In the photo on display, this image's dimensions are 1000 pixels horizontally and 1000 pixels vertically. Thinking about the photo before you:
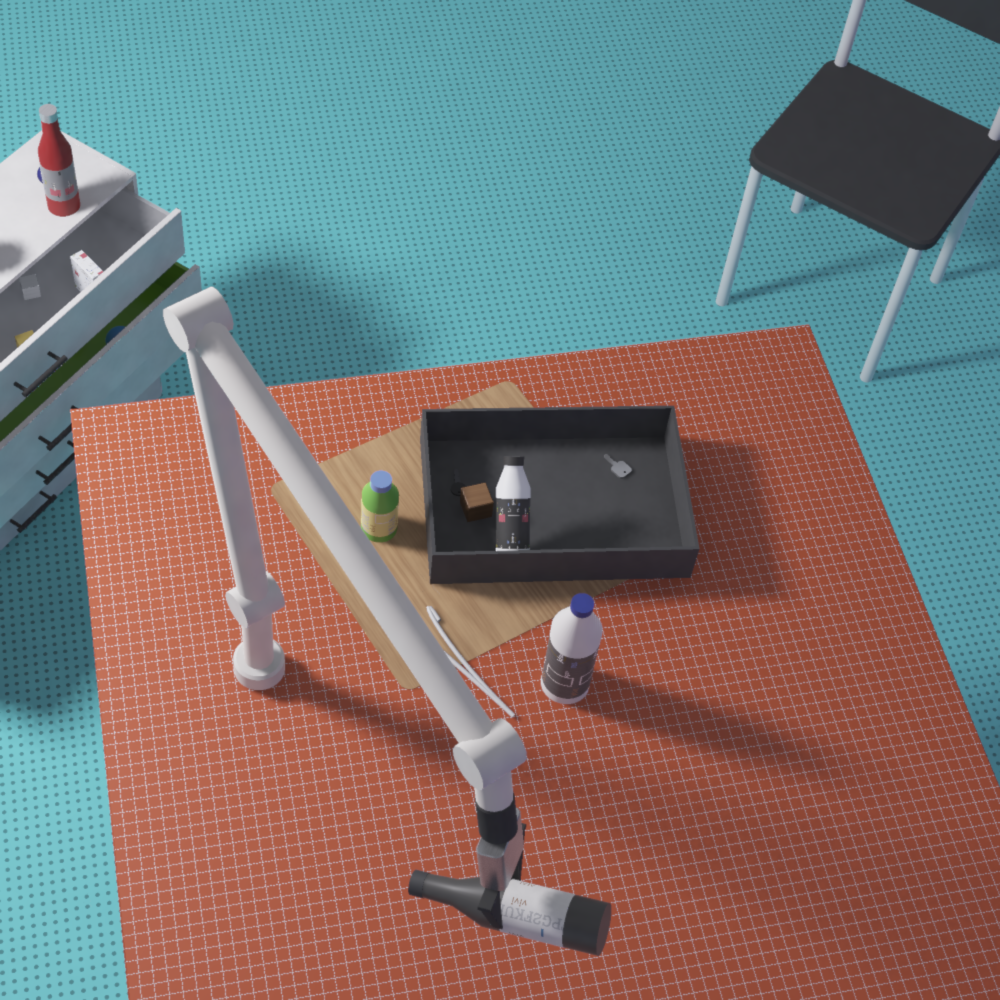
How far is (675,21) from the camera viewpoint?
184.78 inches

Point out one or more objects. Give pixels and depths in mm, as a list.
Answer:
- bottle (572, 651): 2311 mm
- key (618, 467): 2660 mm

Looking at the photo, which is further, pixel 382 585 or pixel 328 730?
pixel 328 730

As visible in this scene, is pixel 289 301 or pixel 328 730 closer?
pixel 328 730

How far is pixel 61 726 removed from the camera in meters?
3.348

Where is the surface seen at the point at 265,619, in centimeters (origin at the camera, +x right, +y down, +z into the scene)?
(-30.4, 15.5, 228.4)

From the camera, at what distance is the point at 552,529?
8.492 feet

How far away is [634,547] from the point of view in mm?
2581

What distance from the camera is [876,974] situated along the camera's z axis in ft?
7.330

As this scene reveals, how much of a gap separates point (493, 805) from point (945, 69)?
338.1 centimetres

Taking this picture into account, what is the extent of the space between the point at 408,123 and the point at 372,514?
2.114 meters

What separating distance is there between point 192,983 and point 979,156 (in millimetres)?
2543

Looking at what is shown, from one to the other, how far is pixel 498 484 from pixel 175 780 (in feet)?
2.006

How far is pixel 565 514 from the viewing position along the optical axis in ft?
8.549

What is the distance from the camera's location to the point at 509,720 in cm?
240.4

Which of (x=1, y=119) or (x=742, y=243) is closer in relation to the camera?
(x=742, y=243)

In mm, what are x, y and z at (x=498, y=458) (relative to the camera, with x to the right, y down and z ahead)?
(-2, -63, 2656)

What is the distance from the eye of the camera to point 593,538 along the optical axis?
258.5cm
